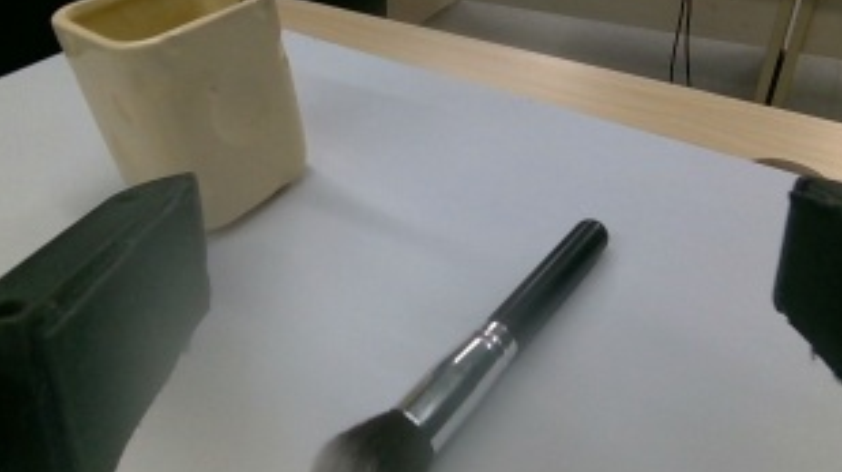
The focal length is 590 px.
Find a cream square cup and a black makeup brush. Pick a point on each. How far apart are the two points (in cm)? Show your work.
Cream square cup: at (186, 88), depth ≈ 25.4 cm
Black makeup brush: at (472, 364), depth ≈ 21.0 cm
Offset across the image ≈ 15.8 cm
Depth offset = 25.4 − 21.0 = 4.4 cm
Distance = √(offset across the image² + depth offset²) = √(15.8² + 4.4²) = 16.4 cm
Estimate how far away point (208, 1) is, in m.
0.31
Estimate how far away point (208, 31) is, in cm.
25.2
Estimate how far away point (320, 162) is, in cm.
34.7
